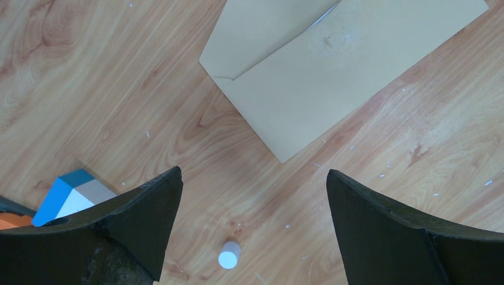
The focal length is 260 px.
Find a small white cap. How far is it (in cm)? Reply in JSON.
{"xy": [230, 253], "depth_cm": 26.0}
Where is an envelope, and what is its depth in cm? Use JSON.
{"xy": [296, 75], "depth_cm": 23.7}
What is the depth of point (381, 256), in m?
0.087
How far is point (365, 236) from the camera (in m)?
0.098
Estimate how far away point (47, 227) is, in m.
0.067
